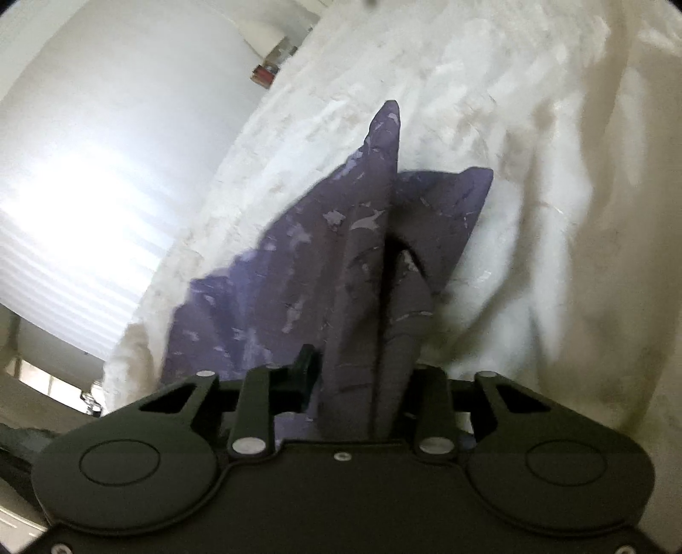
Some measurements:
pixel 583,452 camera range - 4.4 cm
further back: pixel 121,461 or pixel 512,59 - pixel 512,59
depth of pixel 570,142 - 13.4 cm
range to pixel 431,120 - 24.7 cm
closer to viewer pixel 486,157 vs pixel 467,363 - pixel 467,363
direct distance pixel 467,363–pixel 570,142 - 13.7 cm
pixel 512,59 distance from pixel 431,120 - 10.0 cm
